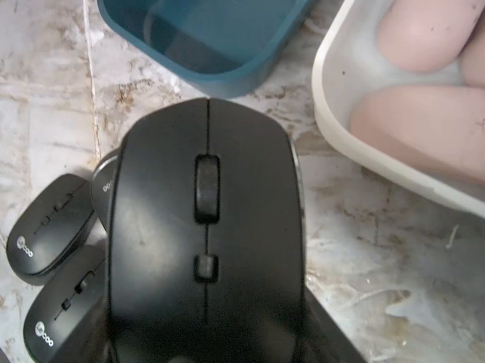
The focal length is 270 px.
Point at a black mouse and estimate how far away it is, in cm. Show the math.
Location: (53, 226)
Edges: (29, 205), (74, 249)
Apparent span = sqrt((74 - 29)^2 + (249 - 205)^2) = 63 px
True span: about 5.8 cm
Depth = focal length * true span / apparent span = 270 * 5.8 / 63 = 24.9 cm
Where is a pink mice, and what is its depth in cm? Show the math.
Location: (468, 133)
Edges: (442, 173), (456, 86)
Apparent span = sqrt((456 - 442)^2 + (173 - 86)^2) = 88 px
True span: about 5.5 cm
Depth = focal length * true span / apparent span = 270 * 5.5 / 88 = 16.9 cm
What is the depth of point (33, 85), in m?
0.304
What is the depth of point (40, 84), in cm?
30.2
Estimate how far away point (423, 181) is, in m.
0.143
